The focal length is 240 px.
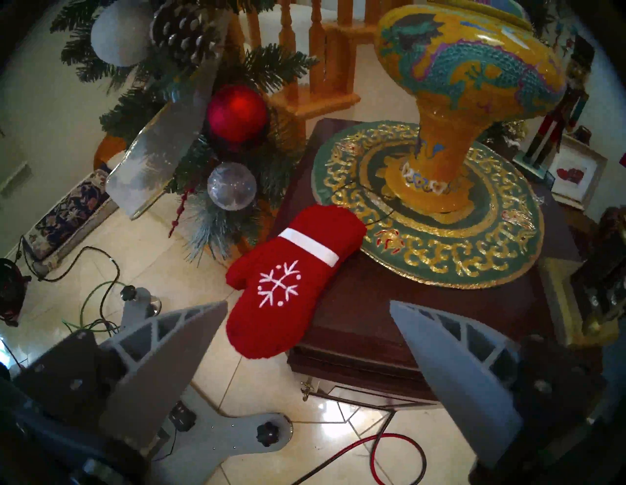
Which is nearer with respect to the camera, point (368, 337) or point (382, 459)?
point (368, 337)

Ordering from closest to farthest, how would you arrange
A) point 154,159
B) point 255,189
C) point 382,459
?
point 154,159 → point 255,189 → point 382,459

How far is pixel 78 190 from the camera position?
3.780 ft

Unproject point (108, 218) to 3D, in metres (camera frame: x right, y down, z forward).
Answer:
(-1.138, -0.125, 1.206)

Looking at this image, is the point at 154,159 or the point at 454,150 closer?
the point at 454,150

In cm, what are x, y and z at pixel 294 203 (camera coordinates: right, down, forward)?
(-1.5, -3.7, 23.9)

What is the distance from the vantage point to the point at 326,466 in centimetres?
58.0

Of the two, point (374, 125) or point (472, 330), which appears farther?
point (374, 125)

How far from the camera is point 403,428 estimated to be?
0.633 metres

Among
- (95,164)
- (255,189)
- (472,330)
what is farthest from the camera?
(95,164)

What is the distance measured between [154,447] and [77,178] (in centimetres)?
152.3

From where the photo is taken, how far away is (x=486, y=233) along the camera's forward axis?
0.204m

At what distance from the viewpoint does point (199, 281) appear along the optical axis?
3.133 feet

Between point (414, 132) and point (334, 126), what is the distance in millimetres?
111

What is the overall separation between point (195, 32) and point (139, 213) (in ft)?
0.818

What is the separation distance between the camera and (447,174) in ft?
0.690

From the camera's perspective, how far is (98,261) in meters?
1.025

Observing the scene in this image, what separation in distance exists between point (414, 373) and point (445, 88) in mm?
316

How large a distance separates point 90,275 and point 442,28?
144.9 centimetres

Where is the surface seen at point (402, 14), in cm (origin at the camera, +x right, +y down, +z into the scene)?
(6.0, -14.4, 12.4)

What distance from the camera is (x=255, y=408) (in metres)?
0.683

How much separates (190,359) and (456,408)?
0.090 m

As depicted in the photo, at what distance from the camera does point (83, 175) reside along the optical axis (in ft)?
3.991
